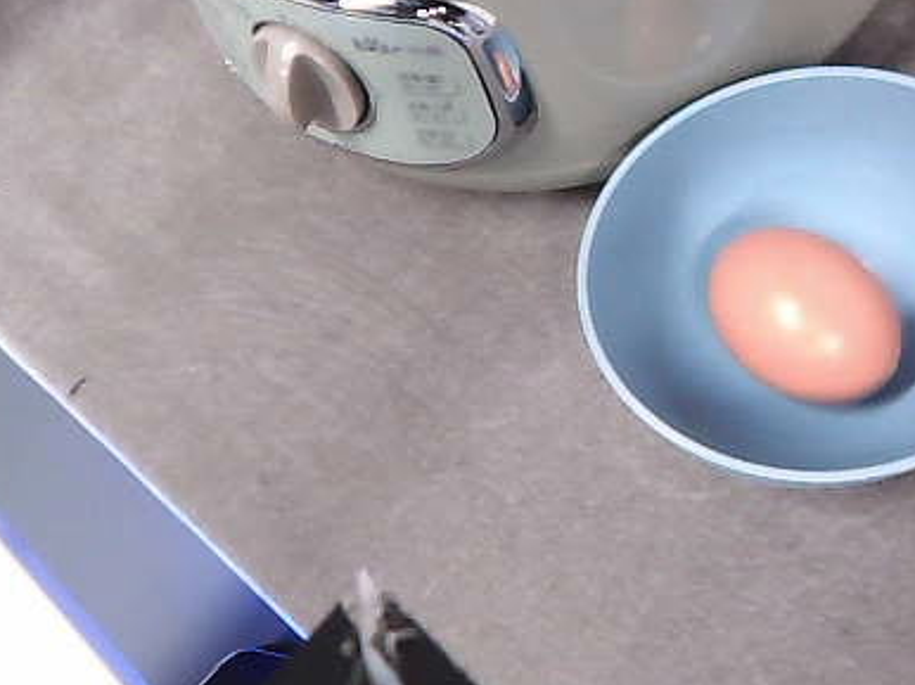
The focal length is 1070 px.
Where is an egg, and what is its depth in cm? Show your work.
Pixel: (802, 311)
Edges: (731, 242), (879, 389)
Span in the image = √((879 − 731)² + (389 − 242)²) = 209 px
Actual span ≈ 5.9 cm
Distance from the camera = focal length × actual span ÷ span in the image = 1070 × 5.9 ÷ 209 = 30.2 cm
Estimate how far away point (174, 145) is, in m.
0.43
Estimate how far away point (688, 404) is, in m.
0.32
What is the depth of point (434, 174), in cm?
35.0
